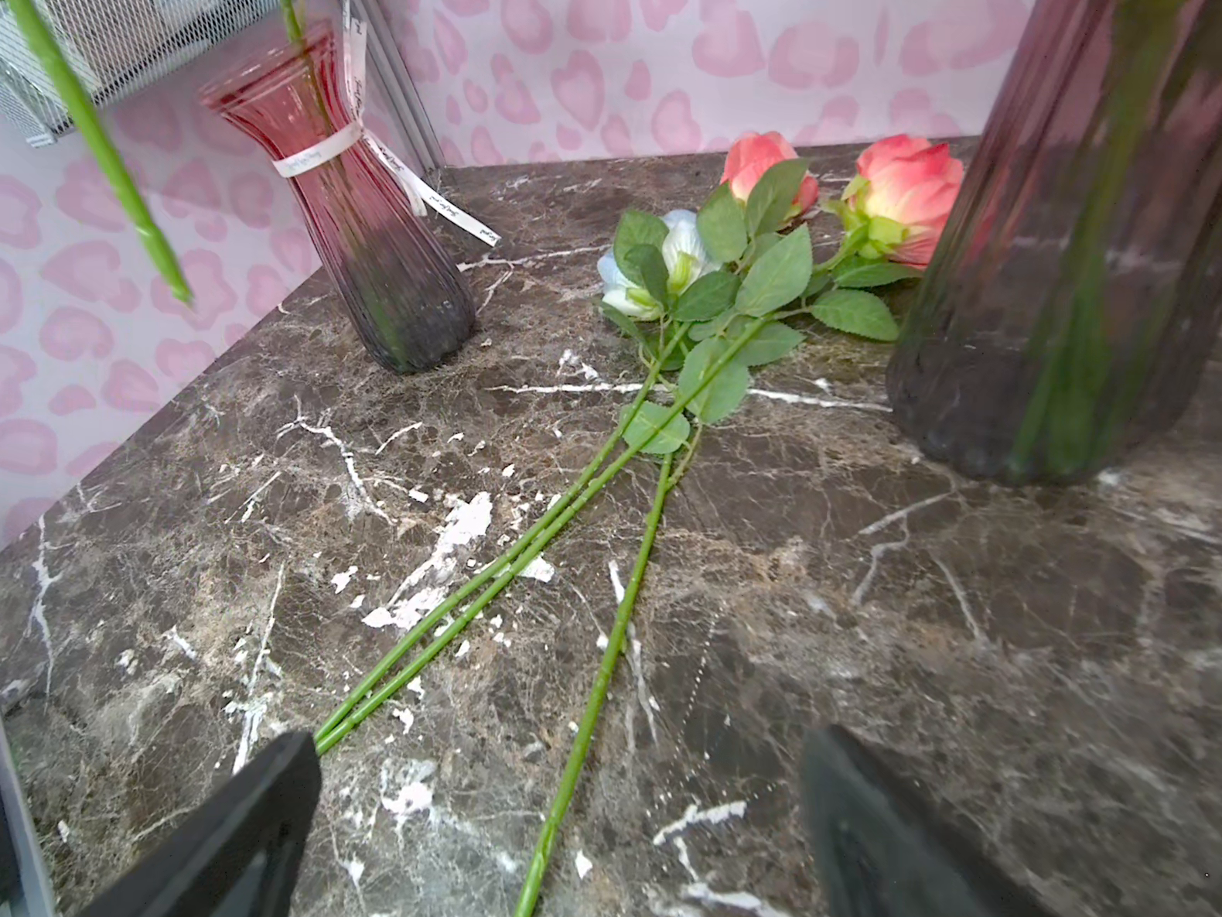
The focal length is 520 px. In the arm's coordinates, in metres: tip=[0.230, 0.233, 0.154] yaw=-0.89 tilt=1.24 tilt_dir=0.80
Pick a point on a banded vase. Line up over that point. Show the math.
Banded vase: at (375, 243)
Going straight down, the gripper lands at: (677, 883)
Gap right in the image: about -0.150 m
Gap up in the image: about 0.348 m
Image right, in the arm's axes = (cos(yaw), sin(yaw)) = (cos(-0.89), sin(-0.89)) = (0.629, -0.777)
Image up, in the arm's axes = (-sin(yaw), cos(yaw)) = (0.777, 0.629)
Move = gap right * image right + gap up * image up = -0.150 * (0.629, -0.777) + 0.348 * (0.777, 0.629) = (0.176, 0.335) m
New position = tip + move = (0.230, 0.233) + (0.176, 0.335) = (0.406, 0.568) m
Length of the move = sqrt(0.176^2 + 0.335^2) = 0.378 m
Lined up already (within 0.02 m)? 0.378 >= 0.02, so no
